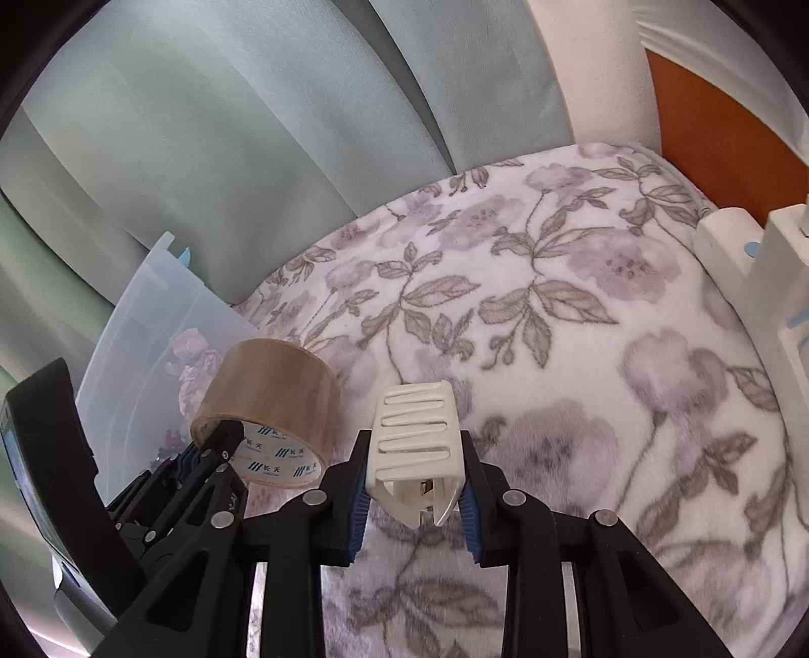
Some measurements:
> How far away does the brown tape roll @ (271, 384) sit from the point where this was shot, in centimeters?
Along the camera's viewing axis, the brown tape roll @ (271, 384) is 14.5cm out.
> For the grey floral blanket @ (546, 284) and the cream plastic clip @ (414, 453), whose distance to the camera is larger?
For the grey floral blanket @ (546, 284) versus the cream plastic clip @ (414, 453), the deeper object is the grey floral blanket.
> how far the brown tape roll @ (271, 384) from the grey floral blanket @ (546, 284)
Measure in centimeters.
The straight-line distance between the brown tape roll @ (271, 384) and the grey floral blanket @ (546, 284) is 16.5cm.
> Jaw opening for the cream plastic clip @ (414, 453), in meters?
For the cream plastic clip @ (414, 453), the width is 0.031m.
